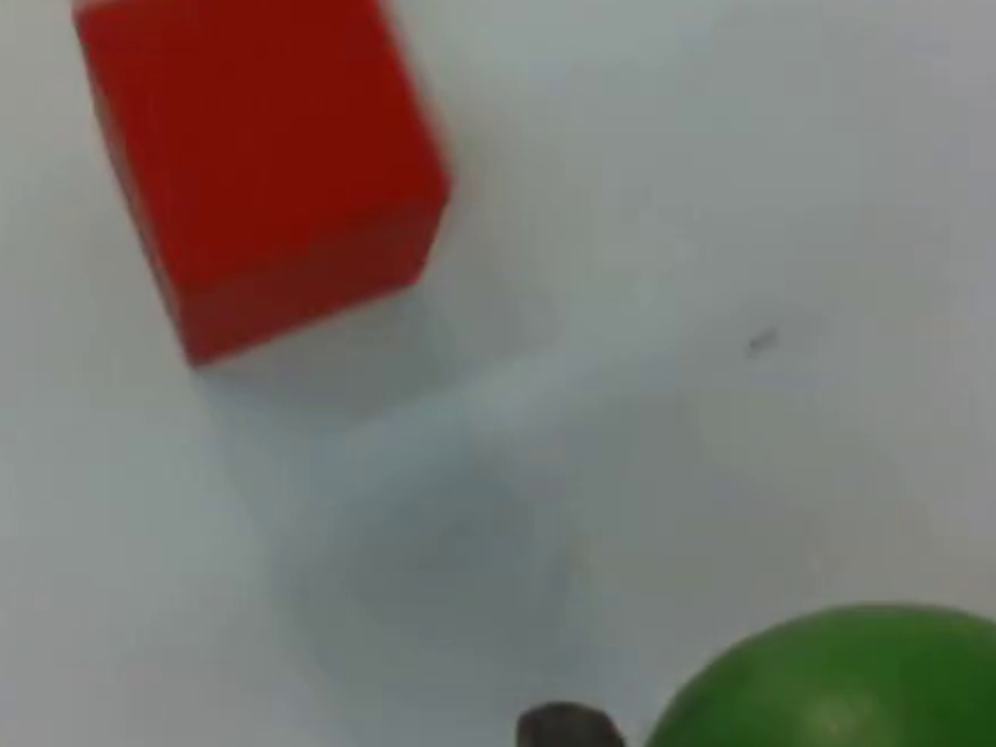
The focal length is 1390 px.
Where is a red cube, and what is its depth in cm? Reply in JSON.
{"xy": [282, 173], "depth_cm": 19.4}
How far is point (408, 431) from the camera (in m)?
0.240
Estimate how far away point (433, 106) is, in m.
0.248
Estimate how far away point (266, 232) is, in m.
0.195
